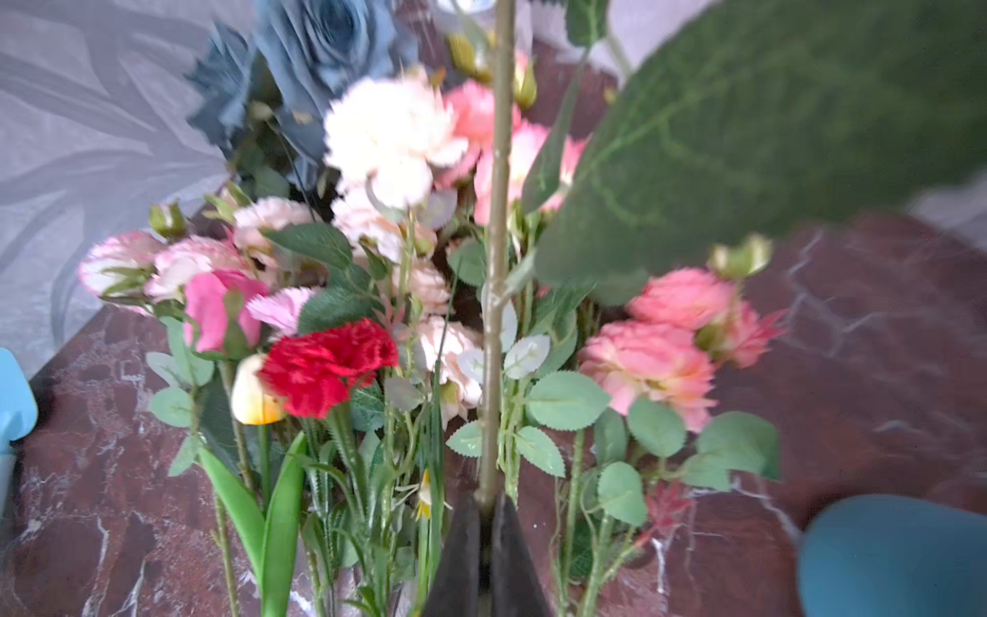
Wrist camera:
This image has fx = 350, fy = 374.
The red carnation located at (313, 369) within 8 inches of the fingers' ends?
1: Yes
2: No
1: Yes
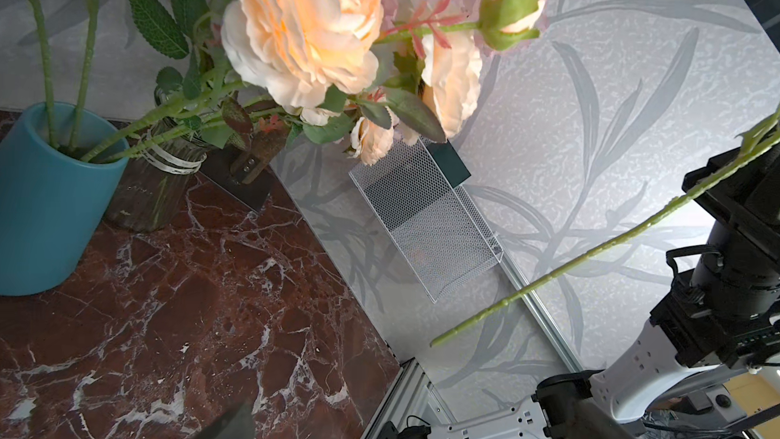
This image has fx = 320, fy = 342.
The blue vase located at (38, 197) within 20 inches of the fingers' ends?
1: Yes
2: No
1: Yes
